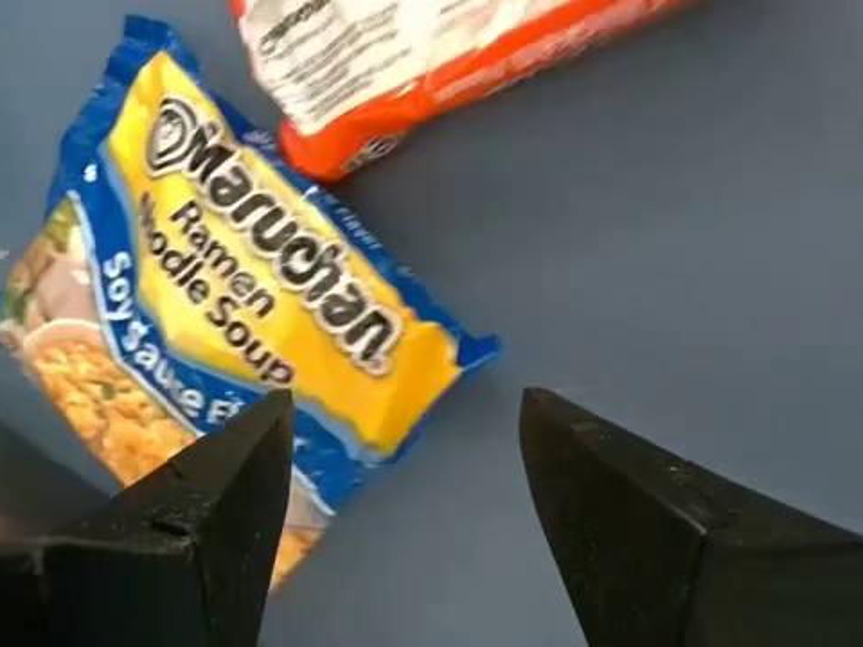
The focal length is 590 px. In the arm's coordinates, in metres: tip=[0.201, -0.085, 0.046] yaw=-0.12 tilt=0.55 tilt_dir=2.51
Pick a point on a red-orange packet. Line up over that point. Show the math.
Red-orange packet: pixel (421, 53)
Going straight down, the gripper lands at: (495, 372)
Error right in the image ≈ -0.010 m
Error up in the image ≈ 0.072 m
Image right, in the arm's axes = (cos(yaw), sin(yaw)) = (cos(-0.12), sin(-0.12)) = (0.993, -0.120)
Image up, in the arm's axes = (-sin(yaw), cos(yaw)) = (0.120, 0.993)
Move = error right * image right + error up * image up = -0.010 * (0.993, -0.120) + 0.072 * (0.120, 0.993) = (-0.001, 0.073) m
Target = tip + move = (0.201, -0.085) + (-0.001, 0.073) = (0.200, -0.012) m
Distance to move = sqrt((-0.001)^2 + 0.073^2) = 0.073 m
Lined up to begin with (within 0.02 m)? 0.073 >= 0.02, so no
